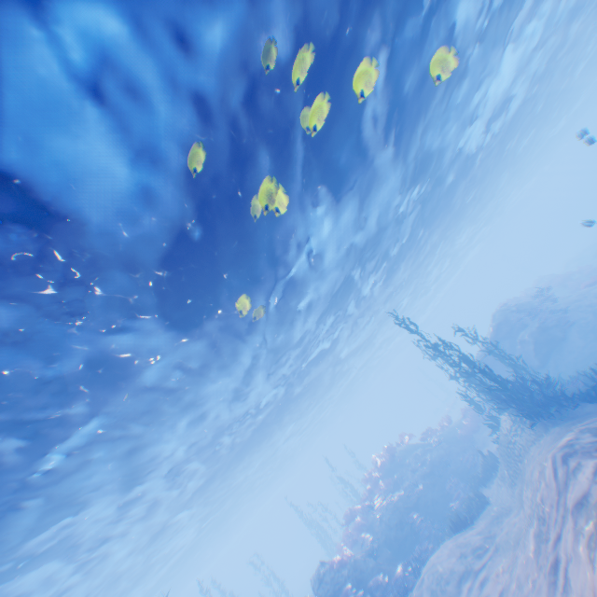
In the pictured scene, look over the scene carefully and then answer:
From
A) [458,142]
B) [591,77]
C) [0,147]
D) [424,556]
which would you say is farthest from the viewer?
[591,77]

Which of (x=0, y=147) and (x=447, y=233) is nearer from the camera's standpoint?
(x=0, y=147)

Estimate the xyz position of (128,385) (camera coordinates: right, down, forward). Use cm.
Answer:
(-596, 305, 1045)

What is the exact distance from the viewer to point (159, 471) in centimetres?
1659

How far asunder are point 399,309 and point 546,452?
31.3m

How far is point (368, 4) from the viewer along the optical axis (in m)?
8.05

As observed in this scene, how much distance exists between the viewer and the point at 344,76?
8.95 meters

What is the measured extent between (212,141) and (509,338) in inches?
980

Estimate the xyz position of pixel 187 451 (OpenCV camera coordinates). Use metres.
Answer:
(-6.53, 9.01, 17.64)

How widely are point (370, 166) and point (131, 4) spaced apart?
33.1 feet

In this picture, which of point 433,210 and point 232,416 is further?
point 433,210

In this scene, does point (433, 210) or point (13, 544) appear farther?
point (433, 210)

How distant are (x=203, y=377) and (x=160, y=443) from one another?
4.35 metres

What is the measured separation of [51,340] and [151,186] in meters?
4.57

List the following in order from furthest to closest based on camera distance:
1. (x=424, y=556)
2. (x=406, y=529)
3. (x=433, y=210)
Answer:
(x=433, y=210) > (x=406, y=529) > (x=424, y=556)

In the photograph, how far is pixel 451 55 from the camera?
6066 mm

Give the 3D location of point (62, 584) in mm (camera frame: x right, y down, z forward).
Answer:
(-13032, 15819, 16516)

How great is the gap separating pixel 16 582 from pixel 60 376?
41.5 ft

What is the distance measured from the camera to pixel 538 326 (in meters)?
19.9

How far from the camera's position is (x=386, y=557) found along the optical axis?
15680mm

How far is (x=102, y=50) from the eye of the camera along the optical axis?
4969 millimetres

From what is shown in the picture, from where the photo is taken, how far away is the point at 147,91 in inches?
226

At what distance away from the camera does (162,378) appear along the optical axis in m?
11.6
